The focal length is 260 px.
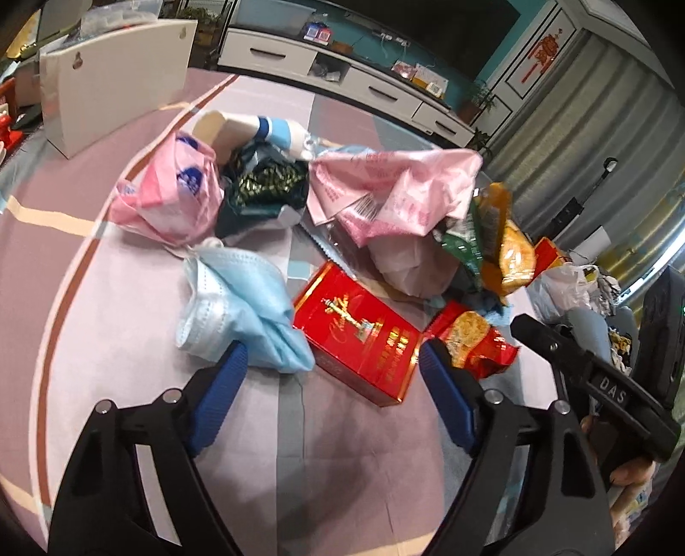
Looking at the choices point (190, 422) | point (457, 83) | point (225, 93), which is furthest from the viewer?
point (457, 83)

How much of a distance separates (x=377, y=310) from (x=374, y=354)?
3.1 centimetres

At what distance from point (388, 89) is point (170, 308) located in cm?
195.9

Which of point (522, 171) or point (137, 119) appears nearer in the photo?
point (137, 119)

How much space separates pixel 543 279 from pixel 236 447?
1316 millimetres

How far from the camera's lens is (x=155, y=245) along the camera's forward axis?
0.15 m

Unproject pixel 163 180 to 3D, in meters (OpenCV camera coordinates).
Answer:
(-0.094, -0.053, 0.117)

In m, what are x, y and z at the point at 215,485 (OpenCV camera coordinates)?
(-0.060, 0.108, 0.093)

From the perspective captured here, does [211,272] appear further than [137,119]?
No

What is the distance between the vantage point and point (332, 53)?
48.65 inches

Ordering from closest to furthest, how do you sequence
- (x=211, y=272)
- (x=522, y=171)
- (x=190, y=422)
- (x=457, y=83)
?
(x=190, y=422) < (x=211, y=272) < (x=457, y=83) < (x=522, y=171)

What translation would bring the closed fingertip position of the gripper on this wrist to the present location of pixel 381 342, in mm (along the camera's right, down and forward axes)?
(30, 7, 28)

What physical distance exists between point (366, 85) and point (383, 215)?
181.4cm

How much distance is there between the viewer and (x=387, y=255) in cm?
19.6

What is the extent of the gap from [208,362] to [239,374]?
4.1cm

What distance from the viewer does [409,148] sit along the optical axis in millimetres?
435

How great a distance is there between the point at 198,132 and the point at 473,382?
8.72 inches

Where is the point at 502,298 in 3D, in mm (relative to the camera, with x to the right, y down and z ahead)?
(151, 20, 199)

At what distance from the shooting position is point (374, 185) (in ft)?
0.58

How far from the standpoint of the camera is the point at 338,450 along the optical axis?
130 mm

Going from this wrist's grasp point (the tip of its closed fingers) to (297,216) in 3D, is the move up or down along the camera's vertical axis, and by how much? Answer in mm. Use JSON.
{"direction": "up", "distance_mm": 76}

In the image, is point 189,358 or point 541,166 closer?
point 189,358

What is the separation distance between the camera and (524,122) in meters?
1.77

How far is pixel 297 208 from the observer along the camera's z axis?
171 mm

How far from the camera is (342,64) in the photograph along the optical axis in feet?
4.40

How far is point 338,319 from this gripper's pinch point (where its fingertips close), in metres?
0.03

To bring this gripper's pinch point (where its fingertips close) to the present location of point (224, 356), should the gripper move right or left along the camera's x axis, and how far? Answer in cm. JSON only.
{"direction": "left", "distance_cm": 4.3}
